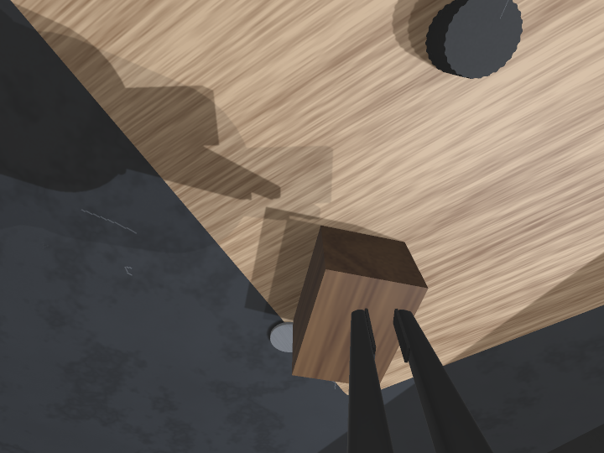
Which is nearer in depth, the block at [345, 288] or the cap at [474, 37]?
the cap

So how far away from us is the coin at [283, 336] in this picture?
~0.197 m

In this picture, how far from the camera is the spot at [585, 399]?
~0.230 m

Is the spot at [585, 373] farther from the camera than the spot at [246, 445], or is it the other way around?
the spot at [246, 445]

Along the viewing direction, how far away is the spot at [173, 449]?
~0.254 m

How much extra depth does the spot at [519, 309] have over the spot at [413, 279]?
~0.049 m

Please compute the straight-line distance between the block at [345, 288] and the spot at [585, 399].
~0.211 m

